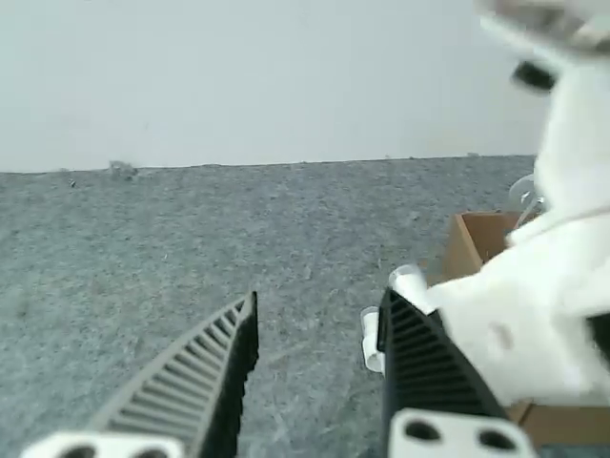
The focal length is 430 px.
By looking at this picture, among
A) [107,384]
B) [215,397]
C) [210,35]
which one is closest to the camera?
[215,397]

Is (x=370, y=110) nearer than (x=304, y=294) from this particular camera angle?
No

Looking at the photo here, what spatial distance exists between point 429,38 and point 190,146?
34.3 centimetres

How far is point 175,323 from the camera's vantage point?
0.39m

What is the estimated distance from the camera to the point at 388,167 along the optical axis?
56.1 centimetres

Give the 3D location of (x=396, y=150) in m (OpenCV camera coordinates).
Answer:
(0.130, -0.116, 0.602)

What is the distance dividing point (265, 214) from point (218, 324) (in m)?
0.39

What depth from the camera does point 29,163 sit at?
0.65m

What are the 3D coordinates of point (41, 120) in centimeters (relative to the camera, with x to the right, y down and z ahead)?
(-36.6, -15.8, 60.3)

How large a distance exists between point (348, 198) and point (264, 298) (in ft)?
0.56

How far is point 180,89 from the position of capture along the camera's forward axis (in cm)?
56.3

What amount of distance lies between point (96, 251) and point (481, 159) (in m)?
0.49

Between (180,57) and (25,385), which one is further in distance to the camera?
(180,57)

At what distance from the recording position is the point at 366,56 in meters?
0.53

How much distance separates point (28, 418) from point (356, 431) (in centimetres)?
25.2

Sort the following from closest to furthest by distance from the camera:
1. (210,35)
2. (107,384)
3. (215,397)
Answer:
(215,397)
(107,384)
(210,35)

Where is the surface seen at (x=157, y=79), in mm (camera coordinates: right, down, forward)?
(-188, -198, 557)

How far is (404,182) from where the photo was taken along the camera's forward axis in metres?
0.54

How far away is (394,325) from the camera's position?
0.366 ft

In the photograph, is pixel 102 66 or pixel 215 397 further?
pixel 102 66

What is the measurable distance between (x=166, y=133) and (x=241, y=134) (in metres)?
0.11

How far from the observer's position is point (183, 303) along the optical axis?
1.341 ft

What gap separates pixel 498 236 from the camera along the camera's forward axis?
391mm
